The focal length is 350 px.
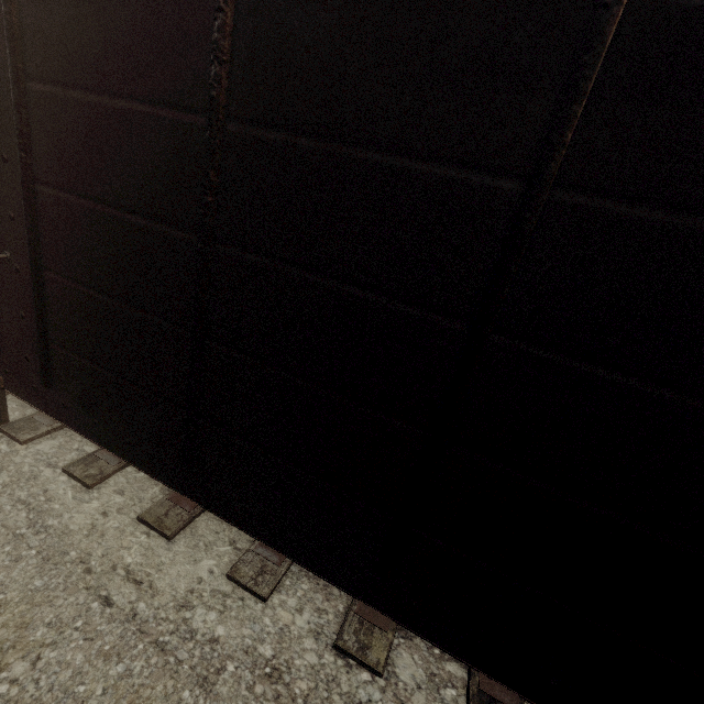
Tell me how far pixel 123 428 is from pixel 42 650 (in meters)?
1.65

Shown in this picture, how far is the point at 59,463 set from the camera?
366cm

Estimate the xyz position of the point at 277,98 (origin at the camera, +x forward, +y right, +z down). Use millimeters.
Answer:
(1403, -296, -1011)

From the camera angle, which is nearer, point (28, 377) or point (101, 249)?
point (101, 249)

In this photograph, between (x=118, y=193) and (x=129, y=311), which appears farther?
(x=129, y=311)

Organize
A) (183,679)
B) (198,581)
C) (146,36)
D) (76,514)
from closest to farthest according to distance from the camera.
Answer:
(146,36) → (183,679) → (198,581) → (76,514)

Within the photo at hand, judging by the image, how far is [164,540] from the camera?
318 cm

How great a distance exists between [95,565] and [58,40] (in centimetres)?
359

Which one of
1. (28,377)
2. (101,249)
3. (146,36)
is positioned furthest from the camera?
(28,377)

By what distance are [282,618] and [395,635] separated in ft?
3.10

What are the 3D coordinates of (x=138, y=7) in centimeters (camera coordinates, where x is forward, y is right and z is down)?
(152, -93, -149)

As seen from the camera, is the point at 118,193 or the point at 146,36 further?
the point at 118,193

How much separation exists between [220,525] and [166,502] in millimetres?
585

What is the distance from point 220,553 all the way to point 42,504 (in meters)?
1.72

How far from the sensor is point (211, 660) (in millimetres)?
2551

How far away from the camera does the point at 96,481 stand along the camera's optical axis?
3.51m

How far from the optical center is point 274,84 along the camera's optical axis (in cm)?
139

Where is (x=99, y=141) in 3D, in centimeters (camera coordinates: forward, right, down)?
(180, -129, -108)

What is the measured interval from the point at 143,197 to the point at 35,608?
3119 mm

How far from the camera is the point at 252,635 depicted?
268cm

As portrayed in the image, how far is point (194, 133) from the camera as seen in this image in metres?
1.59

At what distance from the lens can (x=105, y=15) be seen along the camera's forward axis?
62.8 inches

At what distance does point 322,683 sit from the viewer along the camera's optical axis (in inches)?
99.1
